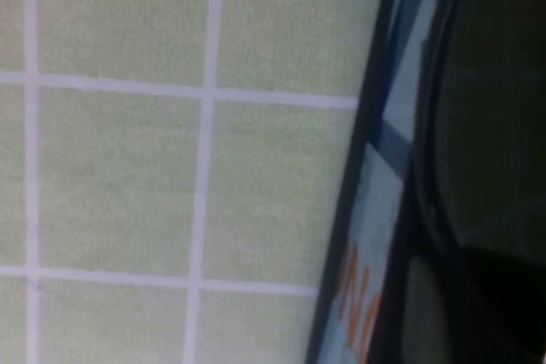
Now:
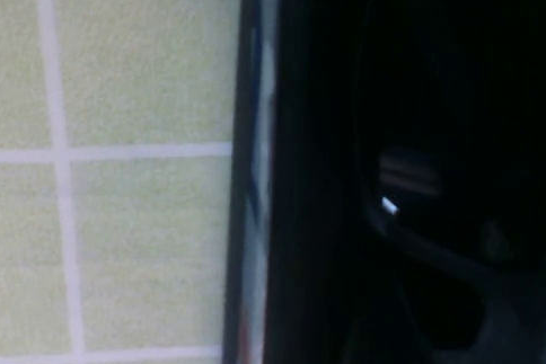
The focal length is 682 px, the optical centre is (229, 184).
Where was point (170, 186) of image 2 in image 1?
[299, 133]
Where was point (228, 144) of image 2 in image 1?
[355, 100]
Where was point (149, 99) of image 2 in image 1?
[293, 51]
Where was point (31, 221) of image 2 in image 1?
[172, 151]
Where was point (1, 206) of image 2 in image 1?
[149, 135]
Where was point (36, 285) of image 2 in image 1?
[167, 211]
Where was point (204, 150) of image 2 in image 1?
[335, 102]
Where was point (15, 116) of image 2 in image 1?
[175, 55]
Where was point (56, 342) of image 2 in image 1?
[176, 265]
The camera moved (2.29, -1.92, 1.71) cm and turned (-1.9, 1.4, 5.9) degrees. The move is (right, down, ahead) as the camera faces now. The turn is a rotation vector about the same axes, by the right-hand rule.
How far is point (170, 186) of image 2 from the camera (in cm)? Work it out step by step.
Same point in image 1: (299, 133)
Lens distortion: small
With the camera's turn undone = (299, 133) rotated by (1.9, -1.4, -5.9) degrees = (276, 104)
Disparity in x = 276 - 170 = 106 px
Pixels from centre = 276 - 229 = 47 px
Depth = (focal length * move right - pixels from centre * move ahead) / disparity = (682 * 2.29 - 47 * 1.71) / 106 = (1561.78 - 80.37) / 106 = 1481.41 / 106 = 14.0 cm
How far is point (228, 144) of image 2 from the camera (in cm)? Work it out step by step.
Same point in image 1: (355, 100)
Lens distortion: small
With the camera's turn undone = (355, 100) rotated by (1.9, -1.4, -5.9) degrees = (328, 66)
Disparity in x = 328 - 228 = 100 px
Pixels from centre = 328 - 229 = 99 px
Depth = (focal length * move right - pixels from centre * move ahead) / disparity = (682 * 2.29 - 99 * 1.71) / 100 = (1561.78 - 169.29) / 100 = 1392.49 / 100 = 13.9 cm
